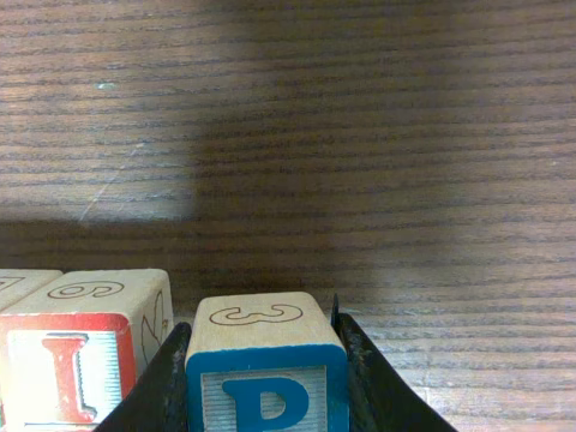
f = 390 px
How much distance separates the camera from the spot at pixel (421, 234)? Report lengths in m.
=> 0.106 metres
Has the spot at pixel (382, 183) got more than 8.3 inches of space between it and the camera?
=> Nope
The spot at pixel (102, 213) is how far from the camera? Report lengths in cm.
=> 10.2 centimetres
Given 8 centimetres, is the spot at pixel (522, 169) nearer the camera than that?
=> Nope
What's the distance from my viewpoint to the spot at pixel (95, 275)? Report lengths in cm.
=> 9.9 centimetres
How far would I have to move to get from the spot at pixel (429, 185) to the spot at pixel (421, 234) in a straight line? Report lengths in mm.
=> 13 millimetres
